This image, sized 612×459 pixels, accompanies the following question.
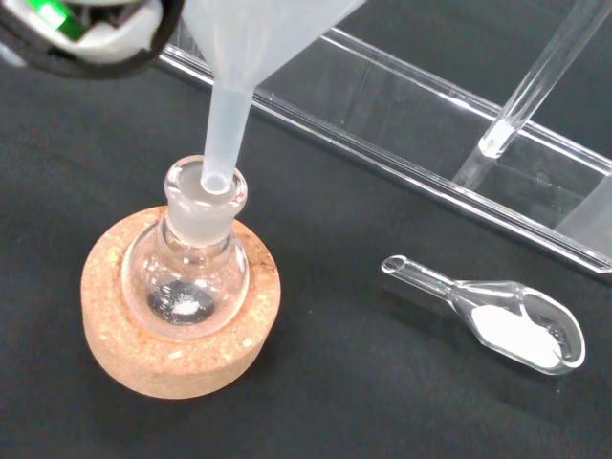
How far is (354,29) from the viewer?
0.427 meters

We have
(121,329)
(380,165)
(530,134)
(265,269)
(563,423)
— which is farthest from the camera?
(530,134)

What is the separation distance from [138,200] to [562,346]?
22.3cm

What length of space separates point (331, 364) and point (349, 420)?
0.026 meters

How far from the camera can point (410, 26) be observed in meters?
0.449

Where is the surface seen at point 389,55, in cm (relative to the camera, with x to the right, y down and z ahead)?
(5.6, -12.2, 40.8)

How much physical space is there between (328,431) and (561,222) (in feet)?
0.668

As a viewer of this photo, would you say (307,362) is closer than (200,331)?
No

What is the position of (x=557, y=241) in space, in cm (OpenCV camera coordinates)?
(14.7, 0.7, 34.8)

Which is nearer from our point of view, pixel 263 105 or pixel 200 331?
pixel 200 331

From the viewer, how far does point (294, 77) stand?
0.370 m

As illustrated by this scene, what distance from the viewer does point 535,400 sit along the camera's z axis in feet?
0.939

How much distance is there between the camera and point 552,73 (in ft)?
1.045

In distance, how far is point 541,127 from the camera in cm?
40.6

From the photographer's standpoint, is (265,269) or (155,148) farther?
(155,148)

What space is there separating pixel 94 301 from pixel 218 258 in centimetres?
5.1

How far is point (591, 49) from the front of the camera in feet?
1.650

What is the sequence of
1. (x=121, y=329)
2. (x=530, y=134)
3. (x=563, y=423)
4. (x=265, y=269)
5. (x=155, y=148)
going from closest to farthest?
(x=121, y=329) → (x=265, y=269) → (x=563, y=423) → (x=155, y=148) → (x=530, y=134)

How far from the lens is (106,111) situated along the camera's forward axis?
317 mm

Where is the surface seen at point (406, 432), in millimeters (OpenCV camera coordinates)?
(43, 89, 258)

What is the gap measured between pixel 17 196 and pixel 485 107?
294mm

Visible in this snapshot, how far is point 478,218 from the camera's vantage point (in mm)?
347
